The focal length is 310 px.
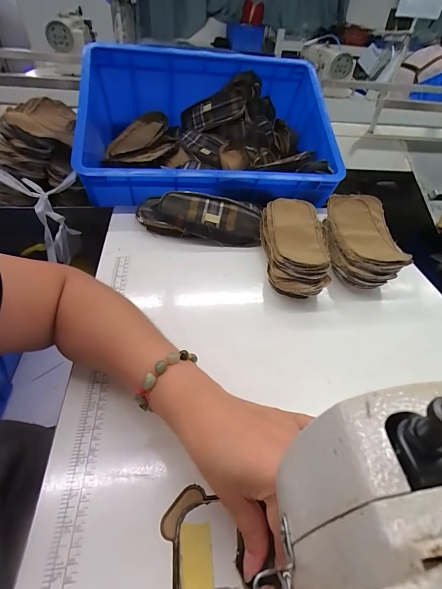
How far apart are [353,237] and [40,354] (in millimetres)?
714

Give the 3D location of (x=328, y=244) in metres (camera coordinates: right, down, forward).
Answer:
(0.183, -0.086, 0.528)

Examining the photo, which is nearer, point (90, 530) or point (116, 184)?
point (90, 530)

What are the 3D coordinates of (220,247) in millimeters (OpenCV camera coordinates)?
(-1, -82, 538)

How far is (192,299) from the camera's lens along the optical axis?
1.580 ft

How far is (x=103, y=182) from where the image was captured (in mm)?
564

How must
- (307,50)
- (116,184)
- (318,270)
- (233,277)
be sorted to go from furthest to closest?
(307,50) > (116,184) > (233,277) > (318,270)

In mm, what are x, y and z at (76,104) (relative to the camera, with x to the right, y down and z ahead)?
(-366, -482, 782)

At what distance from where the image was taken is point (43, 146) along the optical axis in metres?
0.578

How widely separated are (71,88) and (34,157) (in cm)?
32.8

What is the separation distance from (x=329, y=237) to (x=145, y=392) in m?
0.412

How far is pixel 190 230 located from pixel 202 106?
43.0 centimetres

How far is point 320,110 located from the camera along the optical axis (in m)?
0.660

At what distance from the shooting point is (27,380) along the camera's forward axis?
0.702m

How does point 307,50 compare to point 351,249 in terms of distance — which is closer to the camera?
point 351,249

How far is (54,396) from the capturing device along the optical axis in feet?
2.292

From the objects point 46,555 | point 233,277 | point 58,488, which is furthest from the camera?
point 233,277

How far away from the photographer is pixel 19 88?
76.0cm

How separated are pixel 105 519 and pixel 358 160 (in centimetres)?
106.1

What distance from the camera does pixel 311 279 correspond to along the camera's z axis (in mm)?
427

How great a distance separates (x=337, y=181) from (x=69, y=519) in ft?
2.172

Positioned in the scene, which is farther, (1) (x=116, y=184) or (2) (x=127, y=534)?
(1) (x=116, y=184)

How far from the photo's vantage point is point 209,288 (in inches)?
18.98
